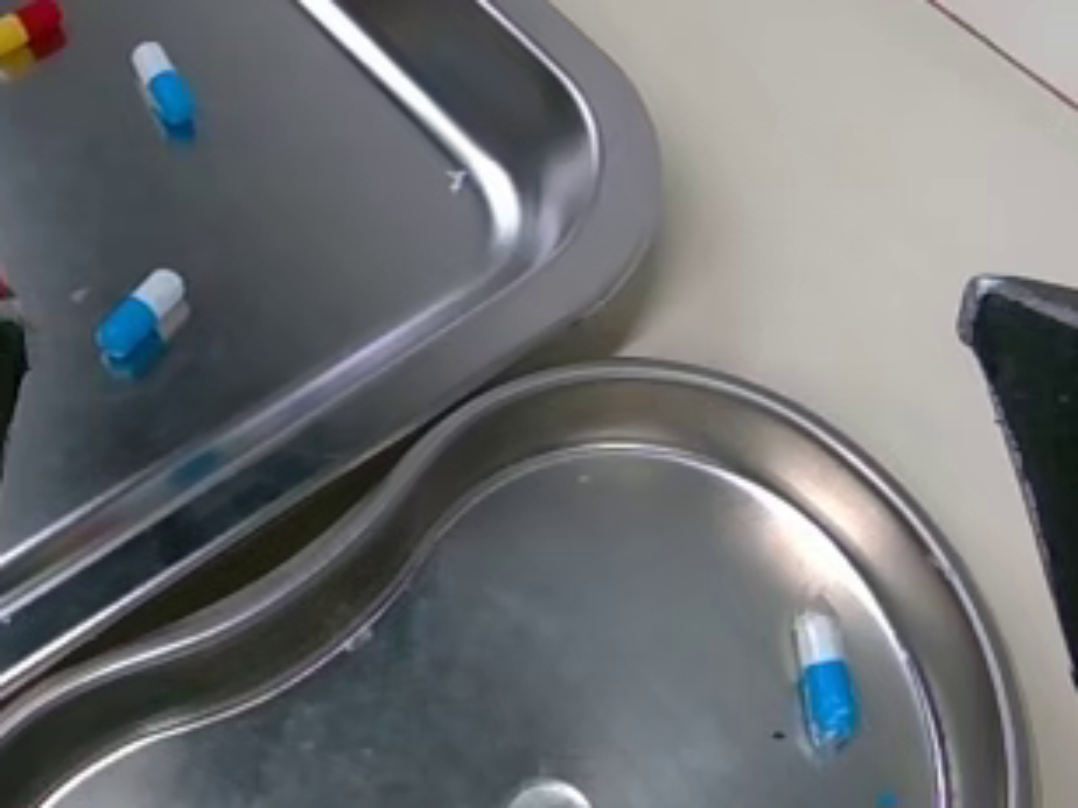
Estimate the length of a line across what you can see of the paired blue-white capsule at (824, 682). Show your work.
Physical size ≈ 2.2 cm
Endpoints: (812, 607), (836, 748)
Apparent size = sqrt((836 - 812)^2 + (748 - 607)^2) = 143 px
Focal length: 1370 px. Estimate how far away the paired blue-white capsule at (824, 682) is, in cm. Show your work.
Depth = focal length * physical size / apparent size = 1370 * 2.2 / 143 = 21.1 cm
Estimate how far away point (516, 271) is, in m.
0.26
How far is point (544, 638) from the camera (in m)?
0.22
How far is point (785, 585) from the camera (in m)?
0.23
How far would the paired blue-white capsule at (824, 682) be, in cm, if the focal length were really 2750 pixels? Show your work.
Depth = focal length * physical size / apparent size = 2750 * 2.2 / 143 = 42.3 cm
